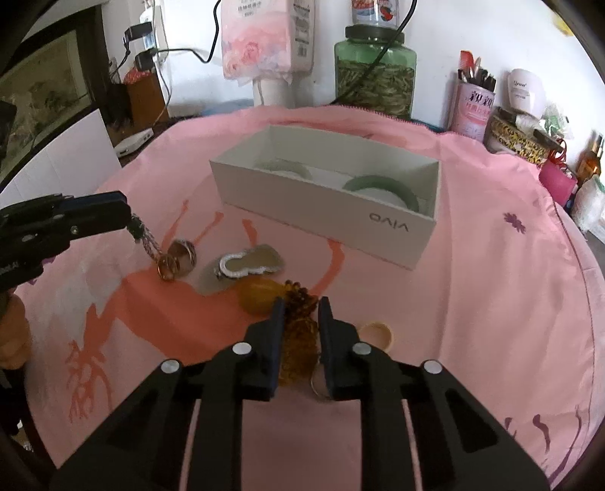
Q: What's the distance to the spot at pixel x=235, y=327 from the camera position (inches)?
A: 5.2 in
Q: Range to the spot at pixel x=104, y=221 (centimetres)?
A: 9.8 cm
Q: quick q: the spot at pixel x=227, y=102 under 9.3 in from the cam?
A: no
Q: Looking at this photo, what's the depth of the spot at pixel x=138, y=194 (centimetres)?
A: 24.9 cm
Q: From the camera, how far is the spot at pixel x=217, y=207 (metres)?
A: 0.212 m
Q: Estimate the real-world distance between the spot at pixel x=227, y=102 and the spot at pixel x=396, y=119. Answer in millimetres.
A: 382 mm
